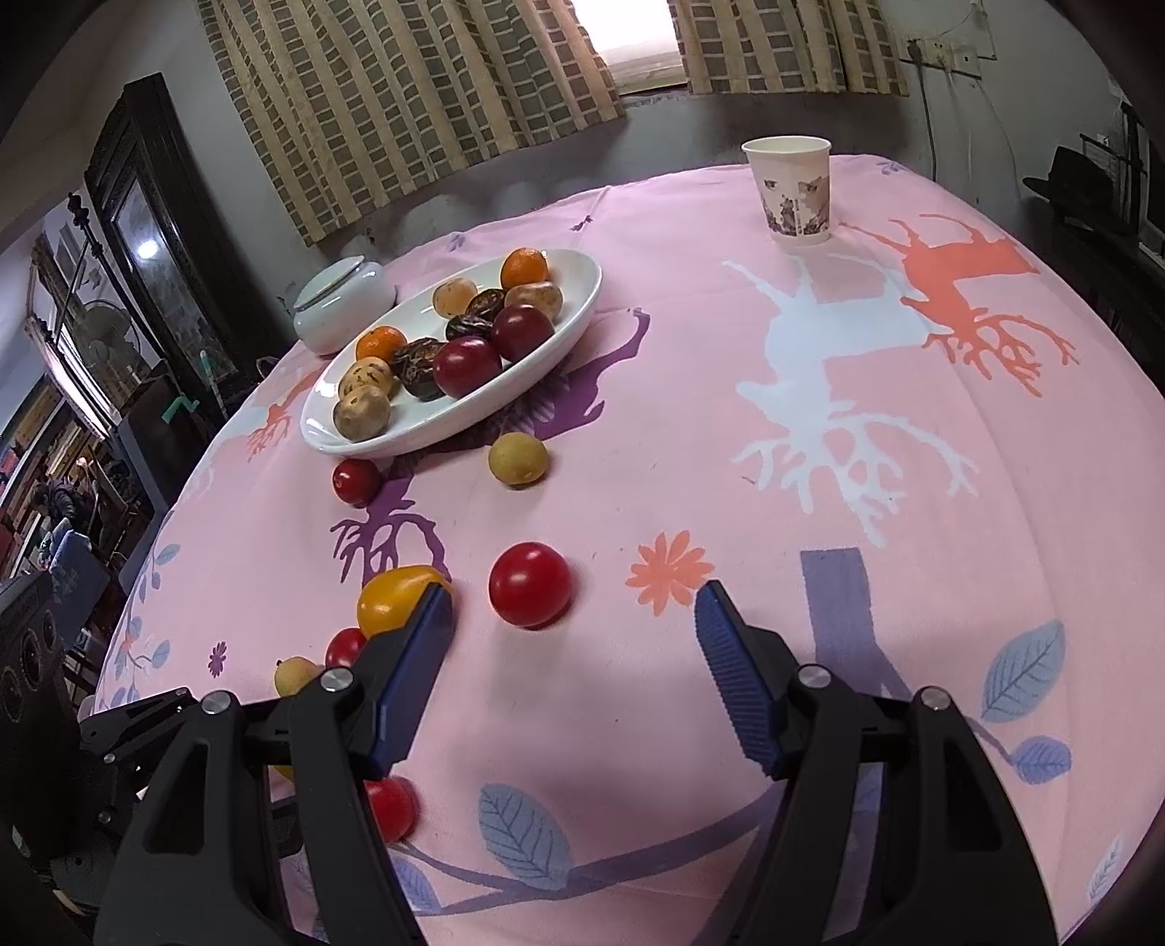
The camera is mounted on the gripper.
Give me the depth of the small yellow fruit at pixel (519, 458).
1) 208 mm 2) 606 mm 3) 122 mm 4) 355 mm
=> 1
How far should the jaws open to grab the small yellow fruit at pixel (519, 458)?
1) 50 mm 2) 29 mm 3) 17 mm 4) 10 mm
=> 2
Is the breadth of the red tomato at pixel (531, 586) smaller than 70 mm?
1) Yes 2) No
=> 1
